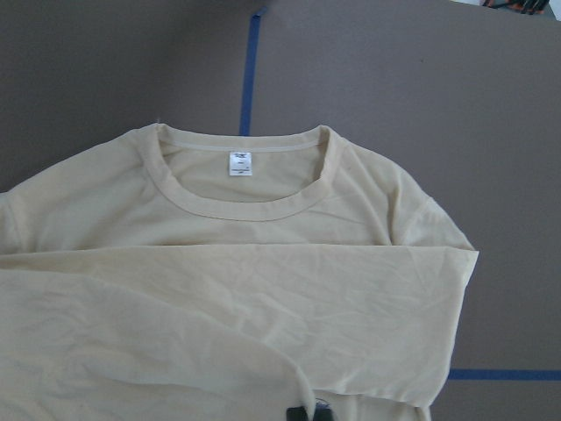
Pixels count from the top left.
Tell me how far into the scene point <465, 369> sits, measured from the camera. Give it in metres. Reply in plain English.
From the look of it, point <465, 369> is 0.399 m from the camera.
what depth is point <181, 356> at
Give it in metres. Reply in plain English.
Measured from the camera, point <181, 356> is 0.294 m away.
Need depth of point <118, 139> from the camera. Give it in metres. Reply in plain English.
Point <118, 139> lies at roughly 0.347 m from the camera.
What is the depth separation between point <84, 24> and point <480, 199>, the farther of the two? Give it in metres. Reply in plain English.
In this image, point <480, 199> is behind point <84, 24> by roughly 0.075 m.
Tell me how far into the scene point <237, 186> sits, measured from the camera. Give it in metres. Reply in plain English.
Along the camera's viewing axis, point <237, 186> is 0.368 m out.
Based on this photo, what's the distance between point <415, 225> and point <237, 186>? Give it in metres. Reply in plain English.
The estimated distance from point <237, 186> to point <415, 225> is 0.177 m.
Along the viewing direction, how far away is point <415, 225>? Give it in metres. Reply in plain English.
Point <415, 225> sits 0.397 m from the camera.
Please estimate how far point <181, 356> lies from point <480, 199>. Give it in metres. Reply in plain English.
The distance from point <181, 356> to point <480, 199> is 0.334 m.
